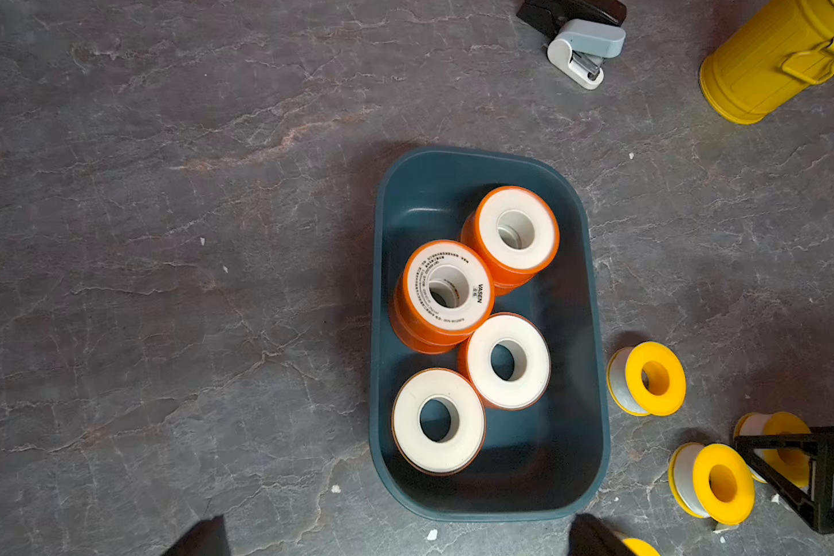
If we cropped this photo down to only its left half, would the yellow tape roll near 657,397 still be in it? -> No.
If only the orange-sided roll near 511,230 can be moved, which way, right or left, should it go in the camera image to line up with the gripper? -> Left.
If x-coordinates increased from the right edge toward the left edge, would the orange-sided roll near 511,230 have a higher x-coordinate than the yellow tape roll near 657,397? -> Yes.
